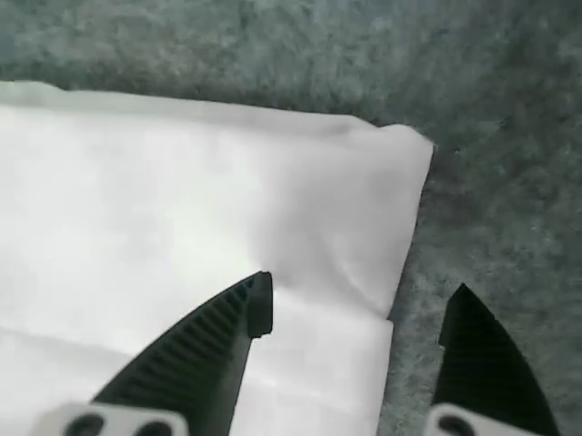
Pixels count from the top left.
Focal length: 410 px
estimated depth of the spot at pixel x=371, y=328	15.4 centimeters
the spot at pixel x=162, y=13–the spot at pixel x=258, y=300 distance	9.8 centimeters
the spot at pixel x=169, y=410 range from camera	7.8 centimeters
